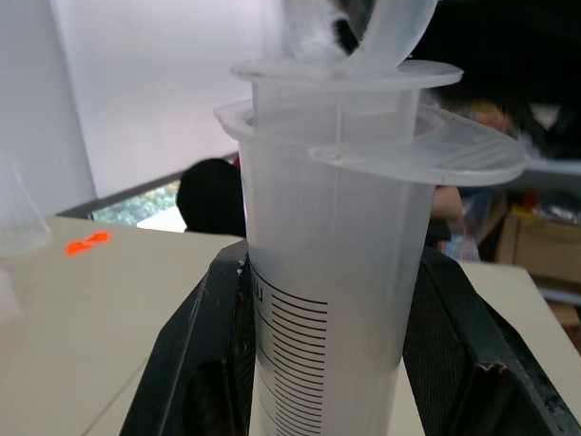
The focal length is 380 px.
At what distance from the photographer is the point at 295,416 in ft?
0.275

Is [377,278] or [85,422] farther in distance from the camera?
[85,422]

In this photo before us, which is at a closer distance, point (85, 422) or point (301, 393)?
point (301, 393)

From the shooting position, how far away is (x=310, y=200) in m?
0.065

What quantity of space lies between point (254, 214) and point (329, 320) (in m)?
0.025

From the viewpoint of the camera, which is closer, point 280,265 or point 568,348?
point 280,265

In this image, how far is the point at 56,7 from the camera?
29.69 inches

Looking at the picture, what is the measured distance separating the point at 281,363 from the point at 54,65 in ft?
2.989

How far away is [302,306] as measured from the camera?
72mm

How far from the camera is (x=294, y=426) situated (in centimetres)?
8.5

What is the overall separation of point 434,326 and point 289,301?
0.088 feet

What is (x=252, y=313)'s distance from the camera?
8.1 centimetres

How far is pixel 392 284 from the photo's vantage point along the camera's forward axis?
0.071 m

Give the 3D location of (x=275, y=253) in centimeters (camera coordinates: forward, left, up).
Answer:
(7.1, 0.3, -0.7)

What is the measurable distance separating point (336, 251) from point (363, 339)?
2.0cm

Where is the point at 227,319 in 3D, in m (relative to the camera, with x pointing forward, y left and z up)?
(0.063, 0.011, -0.017)

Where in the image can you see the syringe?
(336, 305)

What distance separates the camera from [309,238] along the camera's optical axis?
2.64 inches
